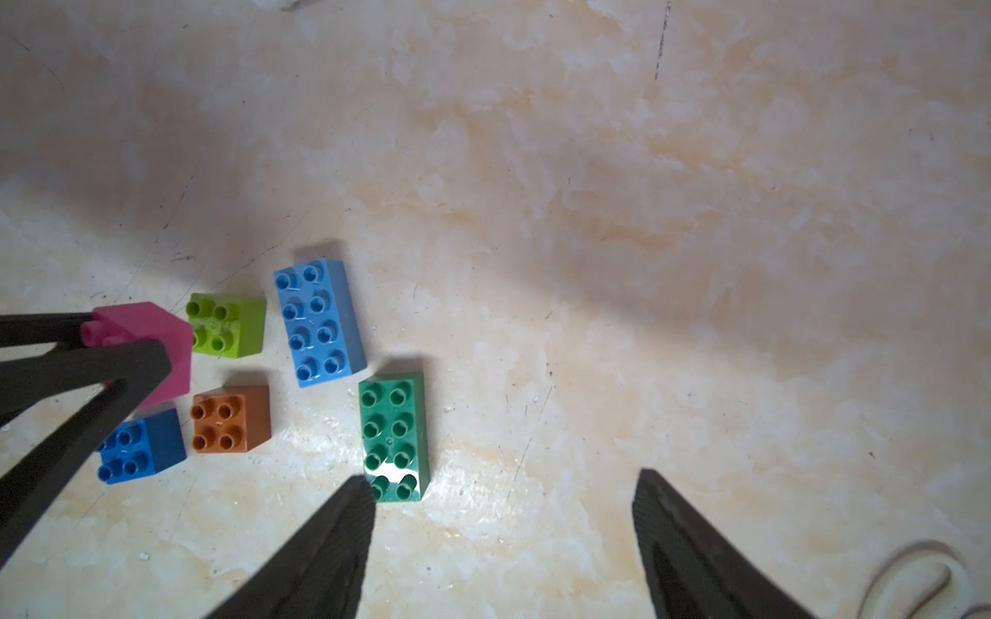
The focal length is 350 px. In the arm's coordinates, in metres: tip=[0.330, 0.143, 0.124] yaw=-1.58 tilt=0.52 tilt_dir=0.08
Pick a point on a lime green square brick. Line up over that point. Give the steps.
Lime green square brick: pixel (225, 319)
Where the gripper would land: (508, 404)
Gap right in the image ≈ -0.165 m
Gap up in the image ≈ 0.046 m
Image right, in the arm's axes = (cos(yaw), sin(yaw)) = (cos(-1.58), sin(-1.58)) = (-0.009, -1.000)
Image up, in the arm's axes = (-sin(yaw), cos(yaw)) = (1.000, -0.009)
Move = gap right · image right + gap up · image up = -0.165 · (-0.009, -1.000) + 0.046 · (1.000, -0.009) = (0.047, 0.165) m
New position = tip + move = (0.330, 0.143) + (0.047, 0.165) = (0.377, 0.308) m
Distance to move = √(0.047² + 0.165²) = 0.172 m
Lined up to begin with (within 0.02 m)? 0.172 ≥ 0.02, so no
